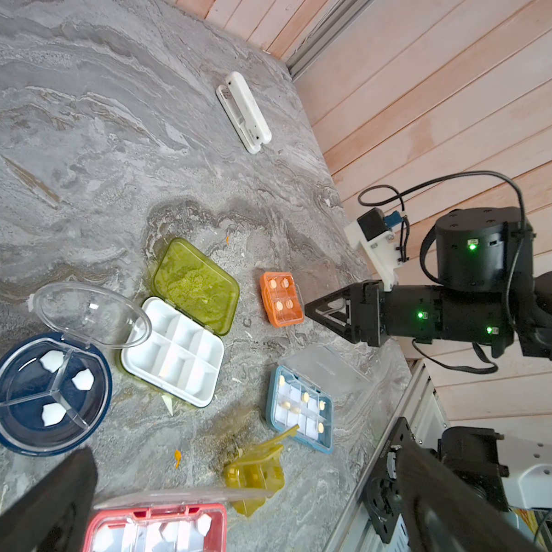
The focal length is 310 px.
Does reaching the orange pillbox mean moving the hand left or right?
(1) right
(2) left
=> 1
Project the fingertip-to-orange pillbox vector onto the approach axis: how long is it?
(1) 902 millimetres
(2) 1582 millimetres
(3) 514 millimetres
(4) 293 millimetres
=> 4
